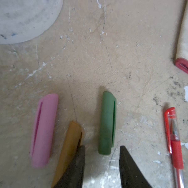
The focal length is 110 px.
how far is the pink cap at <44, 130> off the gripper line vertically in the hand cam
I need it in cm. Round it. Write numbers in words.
up: two centimetres

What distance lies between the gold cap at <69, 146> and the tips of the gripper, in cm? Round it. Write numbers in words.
three centimetres

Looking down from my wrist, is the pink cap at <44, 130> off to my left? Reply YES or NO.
YES

